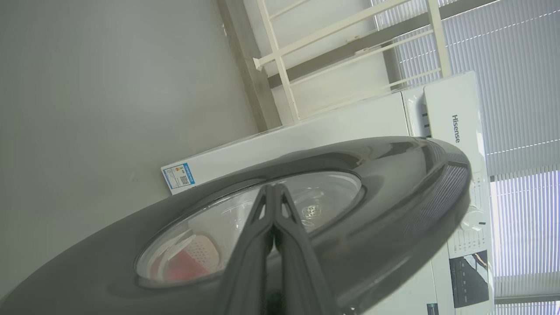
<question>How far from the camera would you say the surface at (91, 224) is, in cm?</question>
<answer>50.4</answer>
